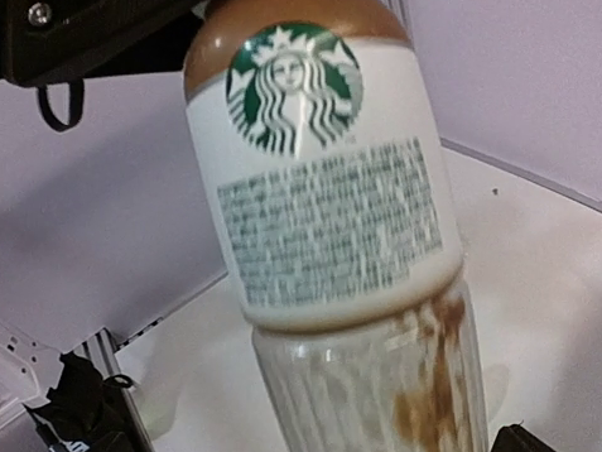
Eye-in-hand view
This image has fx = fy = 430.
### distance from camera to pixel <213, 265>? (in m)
About 0.747 m.

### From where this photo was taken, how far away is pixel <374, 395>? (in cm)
7.1 cm from the camera.

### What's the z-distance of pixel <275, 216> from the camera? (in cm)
Somewhere near 7.2 cm.

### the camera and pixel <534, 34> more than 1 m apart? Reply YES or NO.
NO

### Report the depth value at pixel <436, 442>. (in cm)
The camera is 7.3 cm from pixel <436, 442>.

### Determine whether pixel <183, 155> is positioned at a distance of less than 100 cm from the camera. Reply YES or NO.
YES

